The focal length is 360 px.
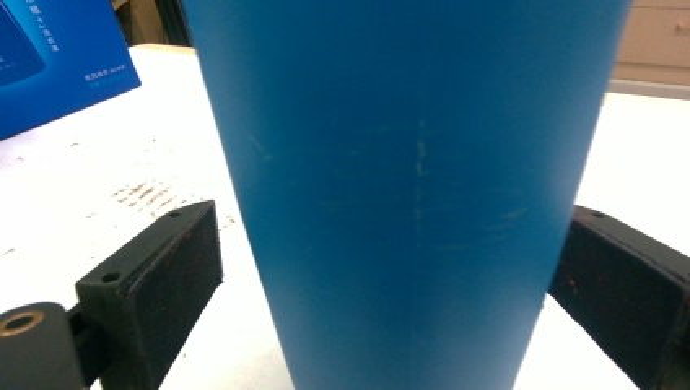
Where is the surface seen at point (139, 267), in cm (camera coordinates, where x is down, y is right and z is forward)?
(1.3, -3.7, 6.4)

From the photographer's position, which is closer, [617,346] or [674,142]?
[617,346]

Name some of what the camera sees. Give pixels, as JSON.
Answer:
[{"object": "bottle", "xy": [407, 163]}]

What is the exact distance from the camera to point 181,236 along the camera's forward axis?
7.5 centimetres

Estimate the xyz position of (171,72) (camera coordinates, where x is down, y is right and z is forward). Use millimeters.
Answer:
(-170, -240, 488)

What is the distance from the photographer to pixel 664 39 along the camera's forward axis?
5.853 feet

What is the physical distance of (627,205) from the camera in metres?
0.203

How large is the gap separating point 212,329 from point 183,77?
40.6cm

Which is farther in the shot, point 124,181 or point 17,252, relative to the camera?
point 124,181

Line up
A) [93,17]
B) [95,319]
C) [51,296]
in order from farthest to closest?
[93,17] > [51,296] > [95,319]

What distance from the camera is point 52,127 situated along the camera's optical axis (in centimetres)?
35.9

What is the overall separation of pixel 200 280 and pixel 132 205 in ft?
0.631

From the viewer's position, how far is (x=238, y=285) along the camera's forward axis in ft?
0.583

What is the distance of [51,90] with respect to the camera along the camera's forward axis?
1.192ft

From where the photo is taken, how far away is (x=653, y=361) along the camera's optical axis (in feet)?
0.208

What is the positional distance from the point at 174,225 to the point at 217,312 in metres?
0.101

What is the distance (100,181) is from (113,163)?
2.7cm

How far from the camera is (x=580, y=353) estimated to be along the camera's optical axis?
138 millimetres
